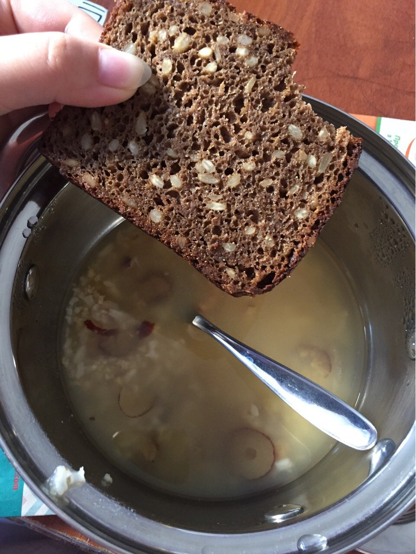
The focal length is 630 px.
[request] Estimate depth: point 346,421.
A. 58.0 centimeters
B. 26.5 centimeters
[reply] B. 26.5 centimeters
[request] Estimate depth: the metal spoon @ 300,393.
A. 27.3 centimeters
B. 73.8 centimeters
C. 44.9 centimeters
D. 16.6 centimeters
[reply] A. 27.3 centimeters
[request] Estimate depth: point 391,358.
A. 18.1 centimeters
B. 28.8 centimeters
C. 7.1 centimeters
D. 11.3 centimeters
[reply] B. 28.8 centimeters
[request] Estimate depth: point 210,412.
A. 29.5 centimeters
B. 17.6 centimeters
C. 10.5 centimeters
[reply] A. 29.5 centimeters
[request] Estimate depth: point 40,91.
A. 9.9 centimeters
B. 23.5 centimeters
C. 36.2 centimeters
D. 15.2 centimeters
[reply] B. 23.5 centimeters
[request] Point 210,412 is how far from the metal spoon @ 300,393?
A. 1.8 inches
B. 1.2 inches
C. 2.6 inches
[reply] A. 1.8 inches
